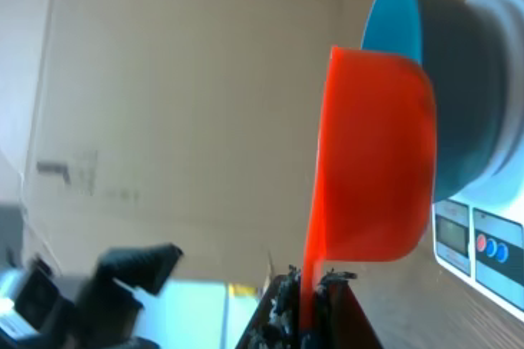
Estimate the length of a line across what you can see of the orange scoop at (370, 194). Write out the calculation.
Real span ≈ 2.9 cm
Opposite edges: (315, 188), (431, 201)
Span in pixels = √((431 - 315)² + (201 - 188)²) = 117 px
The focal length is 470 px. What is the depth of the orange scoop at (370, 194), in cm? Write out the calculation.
Depth = focal length × real span / span in pixels = 470 × 2.9 / 117 = 11.6 cm
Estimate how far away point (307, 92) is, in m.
1.12
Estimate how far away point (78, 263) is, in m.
1.05
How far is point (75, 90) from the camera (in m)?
1.01
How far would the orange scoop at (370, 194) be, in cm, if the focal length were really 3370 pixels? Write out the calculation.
Depth = focal length × real span / span in pixels = 3370 × 2.9 / 117 = 83.5 cm
